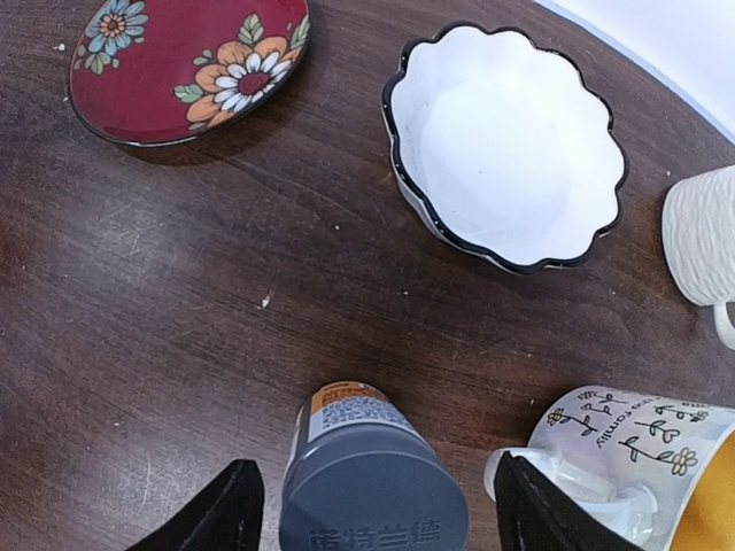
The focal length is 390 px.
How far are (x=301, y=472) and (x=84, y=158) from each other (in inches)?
8.69

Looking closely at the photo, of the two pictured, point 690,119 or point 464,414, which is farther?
point 690,119

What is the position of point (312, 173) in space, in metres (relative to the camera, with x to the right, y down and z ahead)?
(-0.032, -0.053, 0.204)

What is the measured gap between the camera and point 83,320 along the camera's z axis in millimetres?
176

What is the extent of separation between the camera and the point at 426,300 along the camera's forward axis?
0.672 feet

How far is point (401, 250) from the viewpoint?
20.6 cm

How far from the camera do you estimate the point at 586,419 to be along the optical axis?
6.51 inches

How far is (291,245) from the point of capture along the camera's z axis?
0.650ft

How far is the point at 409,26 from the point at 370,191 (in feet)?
0.409

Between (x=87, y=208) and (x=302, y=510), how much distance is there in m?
0.204

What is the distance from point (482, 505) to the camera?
19.6 centimetres

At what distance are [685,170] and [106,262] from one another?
428 mm

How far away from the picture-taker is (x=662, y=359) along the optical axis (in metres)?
0.225

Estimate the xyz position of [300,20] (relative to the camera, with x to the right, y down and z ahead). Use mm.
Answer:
(-44, -151, 197)

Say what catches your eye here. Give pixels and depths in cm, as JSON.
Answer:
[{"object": "grey-capped amber bottle", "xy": [368, 488], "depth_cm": 8.6}, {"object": "white scalloped bowl", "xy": [505, 142], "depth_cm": 20.9}]

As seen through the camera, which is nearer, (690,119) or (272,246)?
(272,246)

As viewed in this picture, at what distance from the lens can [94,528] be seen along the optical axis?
160 mm

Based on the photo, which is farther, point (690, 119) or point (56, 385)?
point (690, 119)
